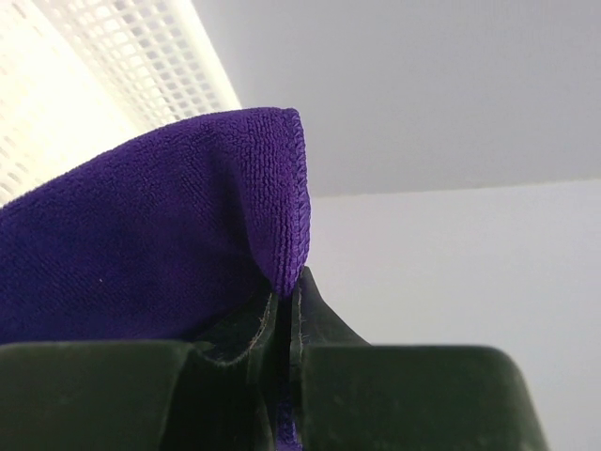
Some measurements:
Of the surface at 402,289 and the surface at 120,166, which has the smaller depth? Format: JSON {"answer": "surface at 120,166"}
Does the camera see the surface at 159,154 at a greater distance than the surface at 344,83? Format: JSON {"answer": false}
Between the surface at 344,83 and the surface at 500,52, how far is it, in m? Format: JSON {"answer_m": 0.140}
The surface at 225,149 and the surface at 500,52: which is further from the camera? Format: JSON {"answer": "surface at 500,52"}
